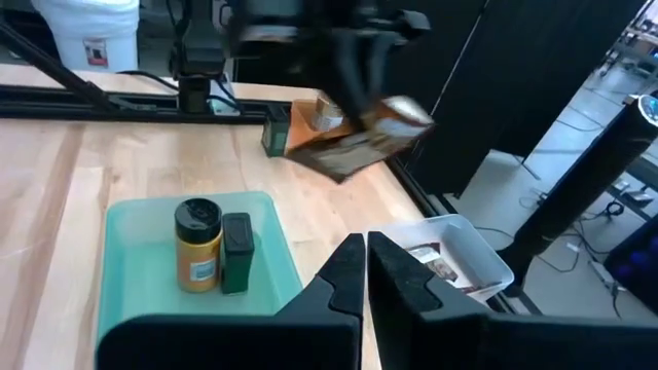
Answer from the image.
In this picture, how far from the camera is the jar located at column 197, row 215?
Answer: Around 331 mm
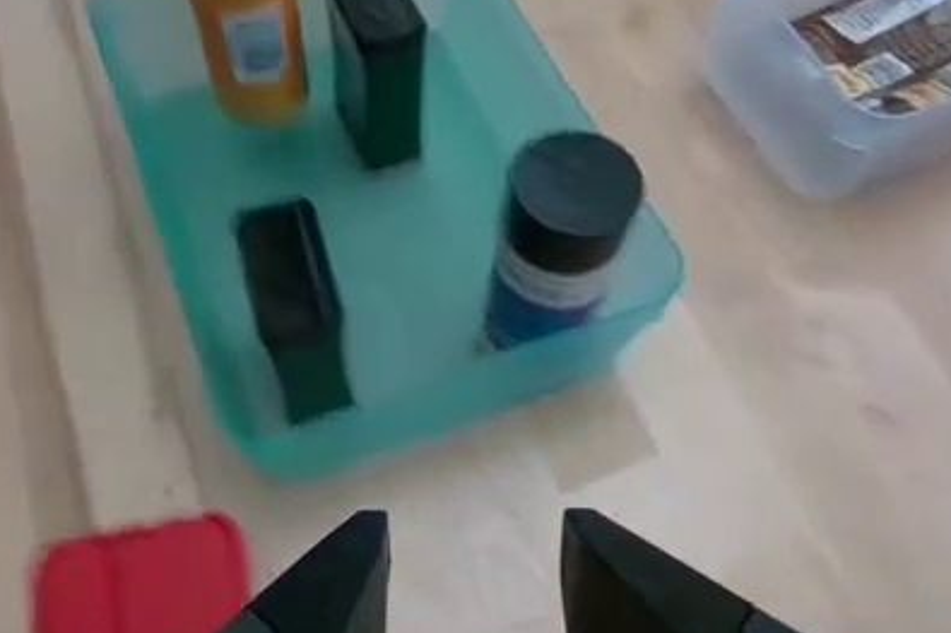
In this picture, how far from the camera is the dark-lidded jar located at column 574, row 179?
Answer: Around 254 mm
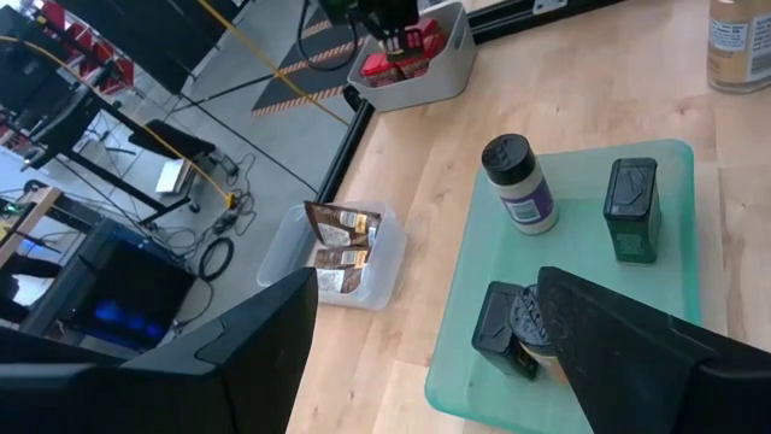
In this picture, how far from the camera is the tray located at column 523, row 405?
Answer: Around 335 mm
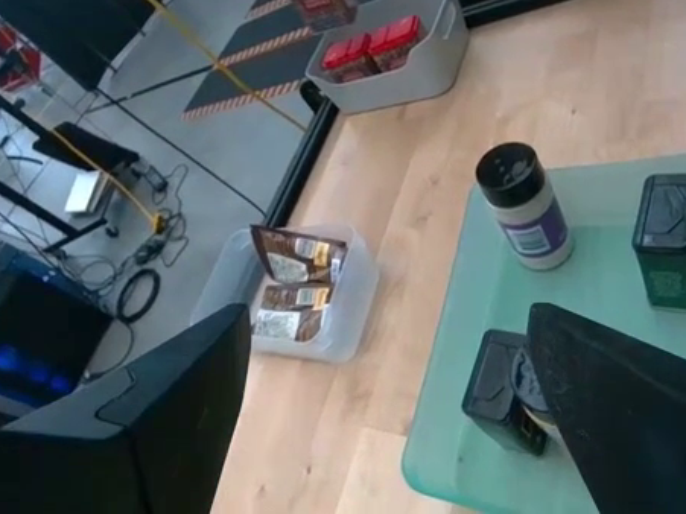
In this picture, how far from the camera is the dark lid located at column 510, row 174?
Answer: Around 342 mm
